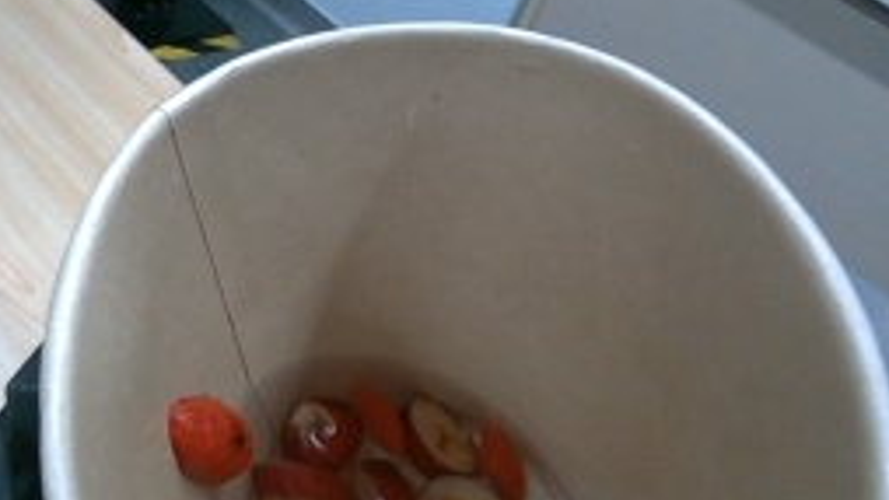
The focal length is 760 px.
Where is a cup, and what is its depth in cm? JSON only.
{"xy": [516, 236], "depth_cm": 11.6}
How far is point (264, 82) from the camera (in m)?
0.091
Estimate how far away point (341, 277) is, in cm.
13.0
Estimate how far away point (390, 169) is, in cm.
11.2
